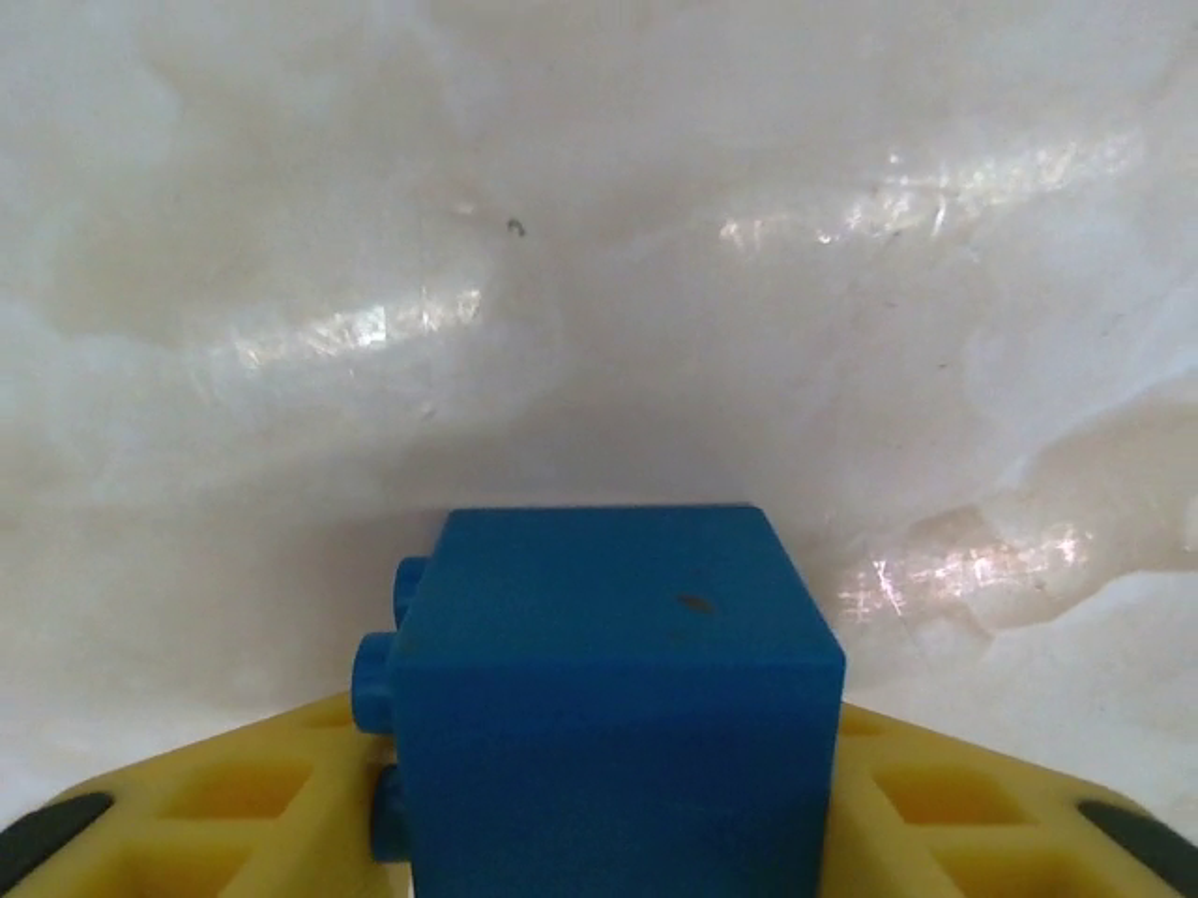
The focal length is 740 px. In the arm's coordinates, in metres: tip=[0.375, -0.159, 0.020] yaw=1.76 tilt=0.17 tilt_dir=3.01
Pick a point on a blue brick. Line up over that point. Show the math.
Blue brick: at (618, 711)
Going straight down, the gripper lands at: (592, 723)
Gap right in the image ≈ 0.001 m
Gap up in the image ≈ 0.019 m
Image right, in the arm's axes = (cos(yaw), sin(yaw)) = (cos(1.76), sin(1.76)) = (-0.188, 0.982)
Image up, in the arm's axes = (-sin(yaw), cos(yaw)) = (-0.982, -0.188)
Move = gap right × image right + gap up × image up = 0.001 × (-0.188, 0.982) + 0.019 × (-0.982, -0.188) = (-0.019, -0.003) m
Target = tip + move = (0.375, -0.159) + (-0.019, -0.003) = (0.356, -0.162) m
Distance to move = √((-0.019)² + (-0.003)²) = 0.019 m
Lined up to begin with (within 0.02 m)? 0.019 < 0.02, so yes
